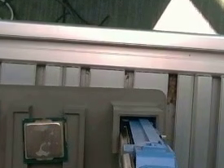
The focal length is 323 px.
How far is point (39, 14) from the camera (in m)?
1.124
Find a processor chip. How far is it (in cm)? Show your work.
Location: (45, 140)
Opposite edges: (44, 119), (44, 162)
Span in pixels = 162 - 119 = 43 px
Actual span ≈ 3.6 cm
Depth = focal length × actual span / span in pixels = 323 × 3.6 / 43 = 27.0 cm
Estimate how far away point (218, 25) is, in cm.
113.5
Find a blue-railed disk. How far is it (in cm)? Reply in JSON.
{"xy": [148, 166], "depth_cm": 13.2}
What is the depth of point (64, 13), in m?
1.124
